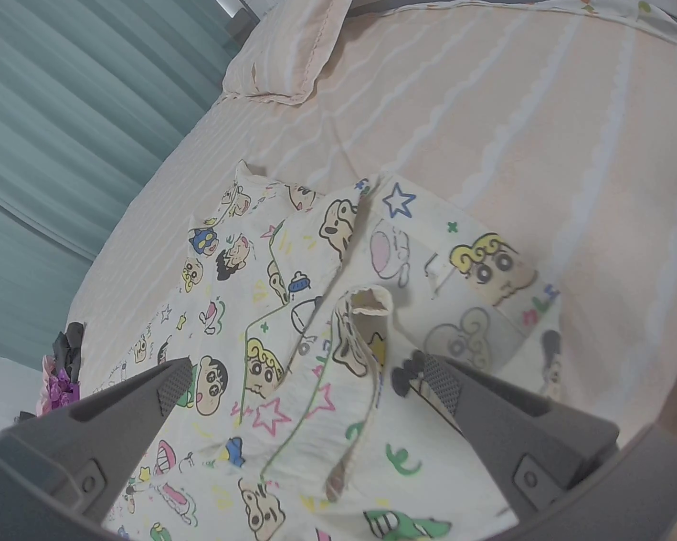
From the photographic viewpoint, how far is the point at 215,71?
1.042 metres

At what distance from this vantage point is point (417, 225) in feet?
0.536

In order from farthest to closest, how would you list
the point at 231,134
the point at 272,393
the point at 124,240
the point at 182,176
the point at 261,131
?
the point at 124,240 > the point at 182,176 > the point at 231,134 > the point at 261,131 > the point at 272,393

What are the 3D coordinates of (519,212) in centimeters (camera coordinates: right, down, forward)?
(12.7, -3.6, 15.0)

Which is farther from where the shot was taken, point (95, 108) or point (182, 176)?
point (95, 108)

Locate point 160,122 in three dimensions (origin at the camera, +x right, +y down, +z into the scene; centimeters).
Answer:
(-99.6, -82.9, 101.6)

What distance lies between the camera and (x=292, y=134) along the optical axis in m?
0.332

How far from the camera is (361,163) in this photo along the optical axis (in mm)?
240

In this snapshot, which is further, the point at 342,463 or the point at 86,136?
the point at 86,136

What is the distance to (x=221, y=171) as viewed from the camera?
1.376ft

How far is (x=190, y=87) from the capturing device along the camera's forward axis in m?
1.009

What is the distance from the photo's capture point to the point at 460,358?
131 mm

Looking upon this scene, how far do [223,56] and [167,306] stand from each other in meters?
1.546

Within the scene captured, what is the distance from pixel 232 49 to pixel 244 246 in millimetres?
1572

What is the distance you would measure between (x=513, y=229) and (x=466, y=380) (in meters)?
0.124

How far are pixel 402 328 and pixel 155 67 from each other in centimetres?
164.9

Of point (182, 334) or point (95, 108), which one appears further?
point (95, 108)

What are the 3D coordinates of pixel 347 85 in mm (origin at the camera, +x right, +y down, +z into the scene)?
(22, -286, 324)

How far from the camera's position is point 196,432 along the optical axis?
0.610 ft

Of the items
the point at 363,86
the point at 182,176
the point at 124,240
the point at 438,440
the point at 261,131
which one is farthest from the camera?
the point at 124,240

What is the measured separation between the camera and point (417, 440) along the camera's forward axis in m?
0.104

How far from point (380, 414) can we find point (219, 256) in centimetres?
24.3

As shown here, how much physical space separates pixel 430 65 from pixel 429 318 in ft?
1.041
